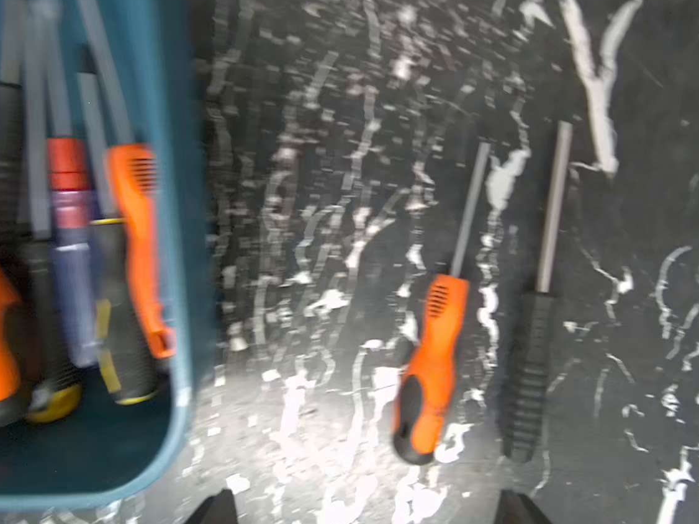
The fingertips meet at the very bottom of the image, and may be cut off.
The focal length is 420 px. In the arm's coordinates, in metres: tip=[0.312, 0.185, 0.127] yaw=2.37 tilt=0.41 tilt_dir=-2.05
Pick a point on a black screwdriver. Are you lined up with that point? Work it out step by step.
Black screwdriver: pixel (527, 364)
Spot straight below the gripper: (401, 368)
Error right in the picture ≈ 0.057 m
Error up in the picture ≈ 0.008 m
Picture right, in the arm's axes = (cos(yaw), sin(yaw)) = (cos(2.37), sin(2.37)) = (-0.717, 0.697)
Picture up, in the arm's axes = (-sin(yaw), cos(yaw)) = (-0.697, -0.717)
Move = error right × picture right + error up × picture up = 0.057 × (-0.717, 0.697) + 0.008 × (-0.697, -0.717) = (-0.046, 0.034) m
Goal = tip + move = (0.312, 0.185) + (-0.046, 0.034) = (0.266, 0.219) m
Length of the move = √((-0.046)² + 0.034²) = 0.057 m
Lined up (within 0.02 m)? 0.057 ≥ 0.02, so no
